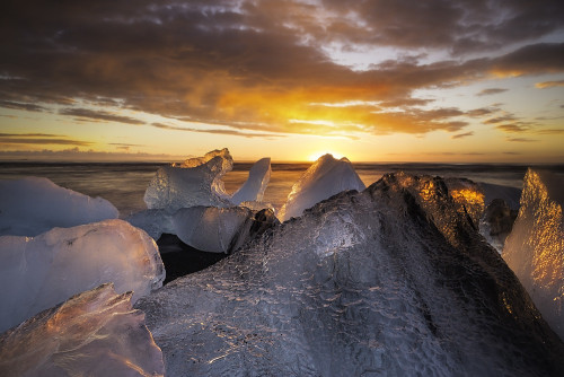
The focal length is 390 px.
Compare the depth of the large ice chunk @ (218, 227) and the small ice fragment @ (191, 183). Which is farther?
That would be the small ice fragment.
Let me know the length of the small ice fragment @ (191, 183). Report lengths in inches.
29.8 in or so.
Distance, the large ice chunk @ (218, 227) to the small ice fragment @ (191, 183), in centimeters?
~82.4 cm
